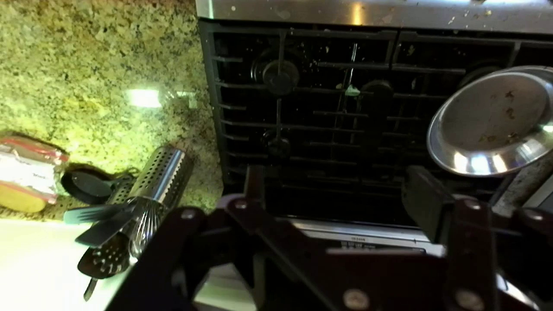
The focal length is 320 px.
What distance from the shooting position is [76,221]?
2.248ft

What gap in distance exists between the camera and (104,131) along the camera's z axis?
2.771ft

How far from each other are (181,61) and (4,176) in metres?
0.633

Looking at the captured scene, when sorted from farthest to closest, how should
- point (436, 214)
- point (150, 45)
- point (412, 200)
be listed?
point (150, 45)
point (412, 200)
point (436, 214)

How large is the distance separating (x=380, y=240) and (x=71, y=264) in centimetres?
86.9

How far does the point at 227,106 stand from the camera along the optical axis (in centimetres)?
71.8

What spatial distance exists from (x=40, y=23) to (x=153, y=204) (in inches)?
17.94

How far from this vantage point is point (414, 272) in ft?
0.277

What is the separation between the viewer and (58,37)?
2.211ft

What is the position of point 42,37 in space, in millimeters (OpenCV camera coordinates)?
(-504, -254, 676)

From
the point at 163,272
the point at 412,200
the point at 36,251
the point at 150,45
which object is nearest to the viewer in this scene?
the point at 163,272

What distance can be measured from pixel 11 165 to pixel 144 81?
48.4 centimetres

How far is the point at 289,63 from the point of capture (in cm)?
65.4

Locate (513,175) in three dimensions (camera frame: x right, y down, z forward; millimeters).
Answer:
(535, 44, 721)

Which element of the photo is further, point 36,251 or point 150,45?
point 36,251

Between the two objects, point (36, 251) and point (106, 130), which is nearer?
point (106, 130)

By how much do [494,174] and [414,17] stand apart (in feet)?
1.321

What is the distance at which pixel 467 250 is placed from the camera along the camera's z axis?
0.280ft

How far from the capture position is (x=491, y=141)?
69.9 cm

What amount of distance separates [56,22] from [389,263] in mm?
806

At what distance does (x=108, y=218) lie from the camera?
0.738 metres

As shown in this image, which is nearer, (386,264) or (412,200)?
(386,264)

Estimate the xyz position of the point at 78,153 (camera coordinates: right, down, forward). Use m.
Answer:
(-0.575, -0.007, 0.911)
